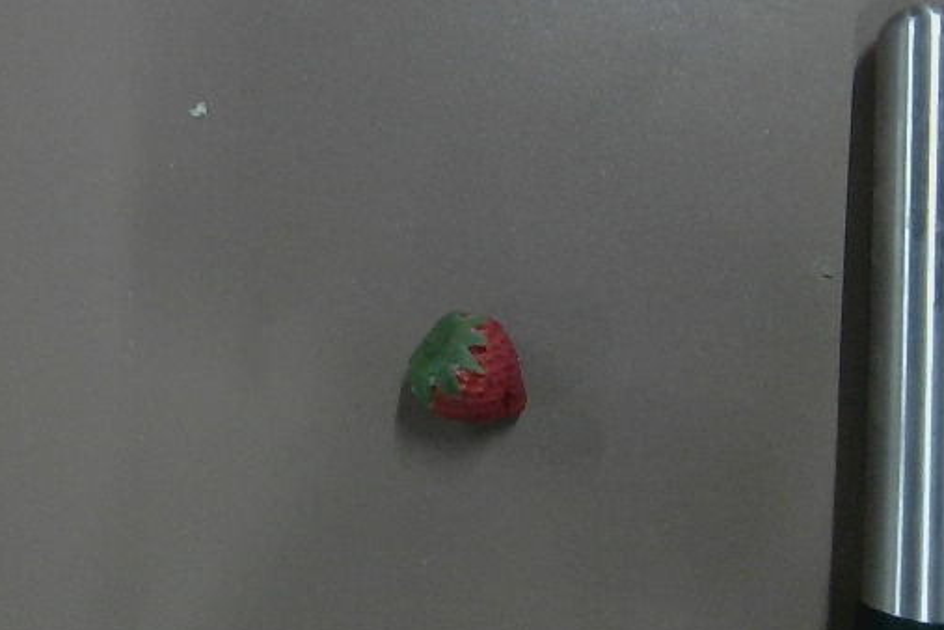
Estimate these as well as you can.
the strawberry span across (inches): 1.2
